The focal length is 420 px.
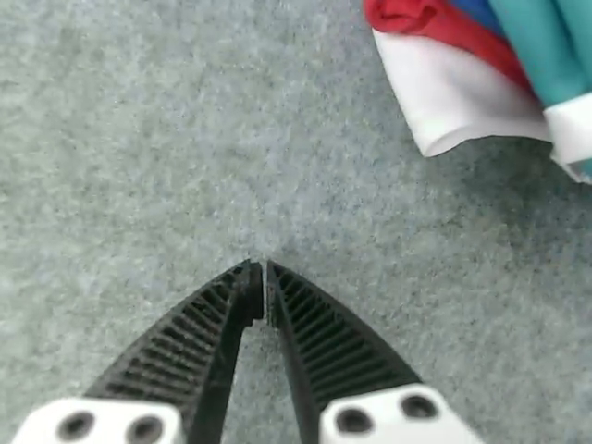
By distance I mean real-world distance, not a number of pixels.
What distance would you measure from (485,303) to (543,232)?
3.2cm

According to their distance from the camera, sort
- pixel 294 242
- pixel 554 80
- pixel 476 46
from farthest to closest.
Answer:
pixel 294 242
pixel 476 46
pixel 554 80

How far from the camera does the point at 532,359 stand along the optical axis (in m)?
0.143

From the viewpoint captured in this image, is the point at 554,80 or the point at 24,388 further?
the point at 24,388

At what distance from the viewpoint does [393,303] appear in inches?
5.45

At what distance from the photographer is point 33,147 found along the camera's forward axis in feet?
0.423

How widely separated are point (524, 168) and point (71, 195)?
148mm

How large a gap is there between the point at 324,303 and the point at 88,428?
60mm

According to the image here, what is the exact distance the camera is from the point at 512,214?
5.62 inches

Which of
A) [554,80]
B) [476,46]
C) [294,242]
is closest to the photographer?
[554,80]

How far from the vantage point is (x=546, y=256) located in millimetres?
144

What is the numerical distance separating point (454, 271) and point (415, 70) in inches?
2.60

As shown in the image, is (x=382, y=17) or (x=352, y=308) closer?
(x=382, y=17)

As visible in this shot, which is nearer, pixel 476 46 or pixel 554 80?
pixel 554 80

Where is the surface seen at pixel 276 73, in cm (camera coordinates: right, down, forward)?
(-0.5, -4.7, 13.6)

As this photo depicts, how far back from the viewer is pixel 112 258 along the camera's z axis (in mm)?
130

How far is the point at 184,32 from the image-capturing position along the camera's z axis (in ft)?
0.439

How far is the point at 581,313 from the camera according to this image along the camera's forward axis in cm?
14.5

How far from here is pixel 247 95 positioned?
0.135m

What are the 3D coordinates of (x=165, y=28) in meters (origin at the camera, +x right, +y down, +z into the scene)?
(-0.040, -0.060, 0.133)

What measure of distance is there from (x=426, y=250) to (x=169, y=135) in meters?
0.091

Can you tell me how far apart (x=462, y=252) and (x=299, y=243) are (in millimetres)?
55

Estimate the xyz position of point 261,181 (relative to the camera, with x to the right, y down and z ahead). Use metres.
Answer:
(-0.009, -0.012, 0.135)
